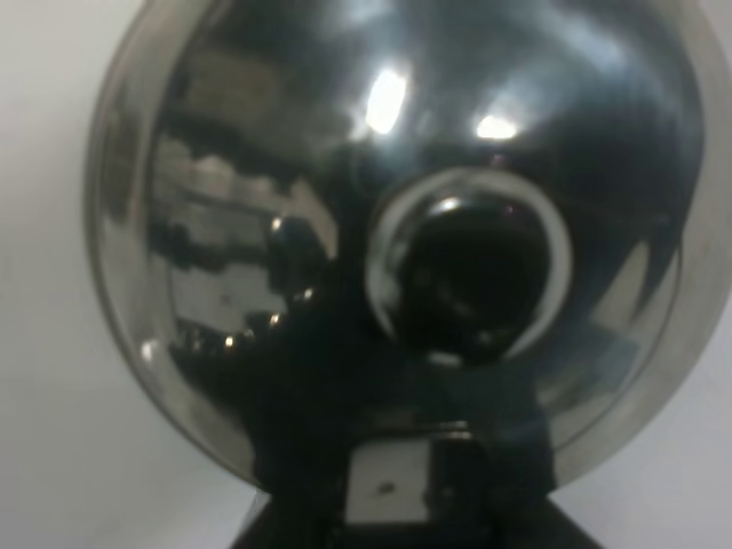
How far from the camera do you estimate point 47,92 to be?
0.152 m

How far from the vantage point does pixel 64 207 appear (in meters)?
0.166

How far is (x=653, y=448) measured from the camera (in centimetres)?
26.2

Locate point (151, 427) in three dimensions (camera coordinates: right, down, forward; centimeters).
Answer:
(-6.7, 4.7, 21.7)

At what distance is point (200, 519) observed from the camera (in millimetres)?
256

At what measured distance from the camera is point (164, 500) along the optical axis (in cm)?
23.6

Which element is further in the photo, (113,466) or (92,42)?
(113,466)

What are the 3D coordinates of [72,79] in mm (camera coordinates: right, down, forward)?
(-66, -45, 157)

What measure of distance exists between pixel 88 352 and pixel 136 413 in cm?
3.1

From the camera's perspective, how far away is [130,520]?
22.7 centimetres

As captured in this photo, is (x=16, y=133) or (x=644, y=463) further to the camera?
(x=644, y=463)

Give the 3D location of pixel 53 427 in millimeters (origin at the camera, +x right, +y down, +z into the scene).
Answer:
(-83, 40, 186)

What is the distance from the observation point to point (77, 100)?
6.29 inches

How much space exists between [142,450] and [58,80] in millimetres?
116

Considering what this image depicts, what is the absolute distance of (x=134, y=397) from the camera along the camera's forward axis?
0.206 metres

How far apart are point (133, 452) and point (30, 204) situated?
0.091 metres

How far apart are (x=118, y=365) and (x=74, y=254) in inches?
1.51

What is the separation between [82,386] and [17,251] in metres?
0.046

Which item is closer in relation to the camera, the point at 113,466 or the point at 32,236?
the point at 32,236

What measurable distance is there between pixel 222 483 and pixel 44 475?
8.0 cm

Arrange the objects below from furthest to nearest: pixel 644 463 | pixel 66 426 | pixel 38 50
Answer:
pixel 644 463 → pixel 66 426 → pixel 38 50

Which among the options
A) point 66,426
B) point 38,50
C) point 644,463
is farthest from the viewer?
point 644,463

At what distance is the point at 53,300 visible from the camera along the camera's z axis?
0.560ft
